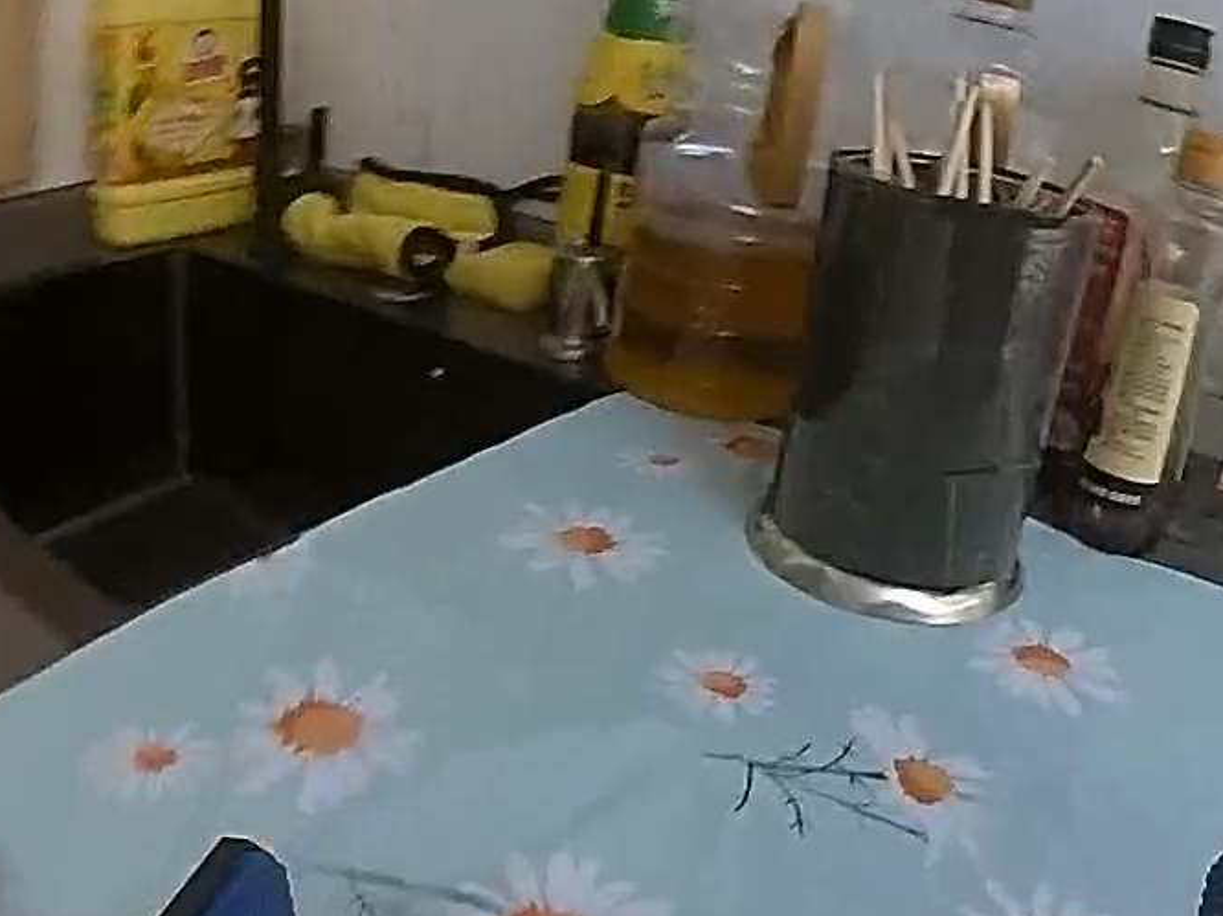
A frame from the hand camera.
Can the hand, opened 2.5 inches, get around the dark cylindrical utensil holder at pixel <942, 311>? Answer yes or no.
no
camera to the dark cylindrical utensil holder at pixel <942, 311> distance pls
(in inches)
15.3 inches
